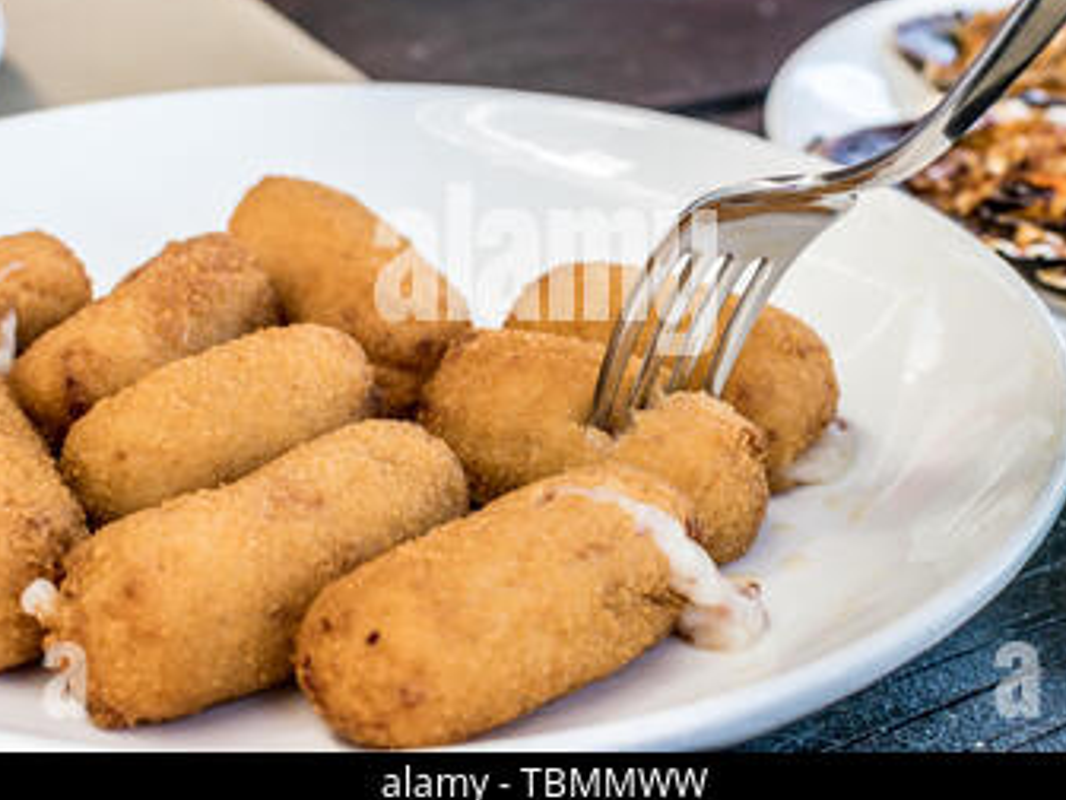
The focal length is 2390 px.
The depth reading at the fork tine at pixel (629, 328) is 17.5 in.
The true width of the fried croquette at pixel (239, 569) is 1.4 in.
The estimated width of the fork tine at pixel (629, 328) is 0.2 in.
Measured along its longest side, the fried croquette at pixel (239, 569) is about 2.8 in.
